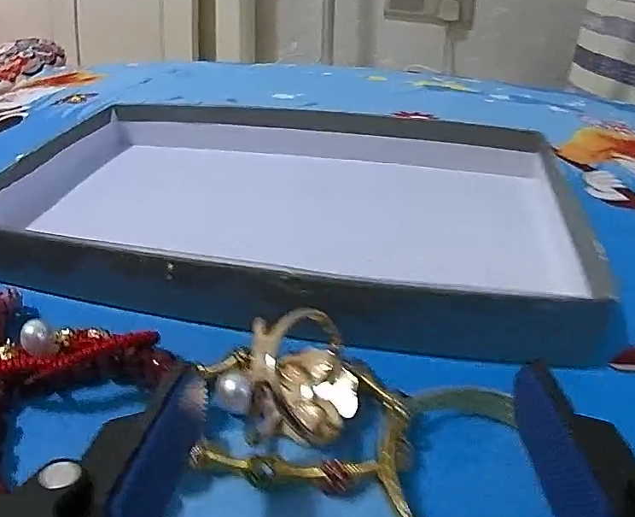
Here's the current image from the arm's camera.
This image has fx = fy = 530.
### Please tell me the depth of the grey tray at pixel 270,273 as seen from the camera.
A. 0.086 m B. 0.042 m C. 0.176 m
C.

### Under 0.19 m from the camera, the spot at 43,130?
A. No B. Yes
A.

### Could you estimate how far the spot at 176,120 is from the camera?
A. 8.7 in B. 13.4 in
B.

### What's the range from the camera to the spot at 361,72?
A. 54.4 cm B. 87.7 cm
A.

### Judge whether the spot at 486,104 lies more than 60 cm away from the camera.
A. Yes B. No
B.

